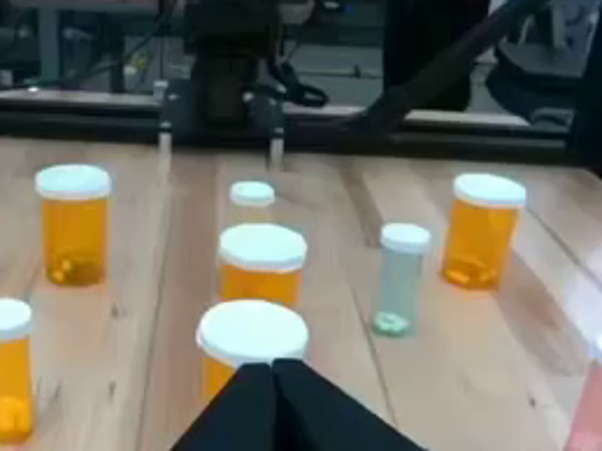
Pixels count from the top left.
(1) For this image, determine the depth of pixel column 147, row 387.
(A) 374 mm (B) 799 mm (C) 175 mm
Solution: A
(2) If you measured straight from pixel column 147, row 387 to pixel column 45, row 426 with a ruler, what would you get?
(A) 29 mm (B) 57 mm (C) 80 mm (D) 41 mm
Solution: B
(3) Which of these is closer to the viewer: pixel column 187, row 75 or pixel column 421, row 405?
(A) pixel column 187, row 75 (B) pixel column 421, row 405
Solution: B
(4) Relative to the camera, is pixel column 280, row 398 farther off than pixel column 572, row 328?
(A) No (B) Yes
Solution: A
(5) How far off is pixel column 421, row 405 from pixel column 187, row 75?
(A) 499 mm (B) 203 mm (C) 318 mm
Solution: A
